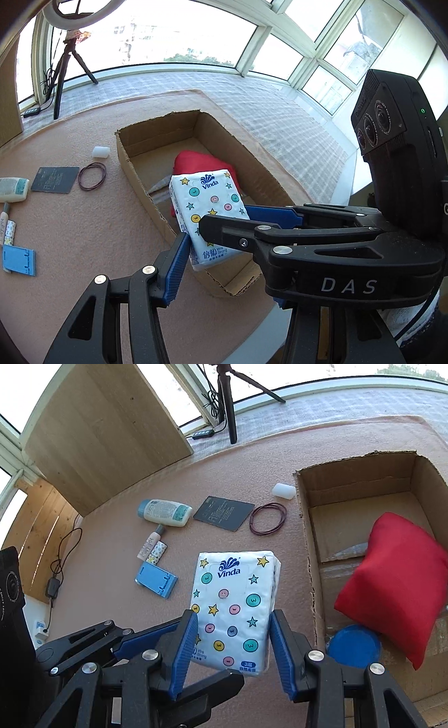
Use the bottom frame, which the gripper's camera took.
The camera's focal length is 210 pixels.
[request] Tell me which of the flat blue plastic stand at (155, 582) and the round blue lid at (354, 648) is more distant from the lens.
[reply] flat blue plastic stand
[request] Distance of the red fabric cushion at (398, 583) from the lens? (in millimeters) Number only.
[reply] 120
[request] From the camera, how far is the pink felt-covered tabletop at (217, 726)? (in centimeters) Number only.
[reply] 17.2
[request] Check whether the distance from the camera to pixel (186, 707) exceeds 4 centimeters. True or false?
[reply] True.
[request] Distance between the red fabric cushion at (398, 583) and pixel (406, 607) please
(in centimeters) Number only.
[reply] 2.1
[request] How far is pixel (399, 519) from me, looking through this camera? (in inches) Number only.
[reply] 5.8
